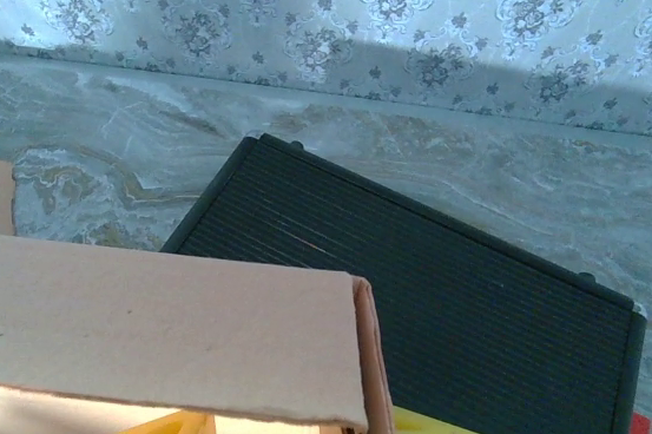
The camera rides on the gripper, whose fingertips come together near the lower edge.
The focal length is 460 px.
How far must I push the gripper forward so the fingertips line up with the black ribbed board near column 421, row 311?
6.7 inches
left or right for the black ribbed board near column 421, row 311
right
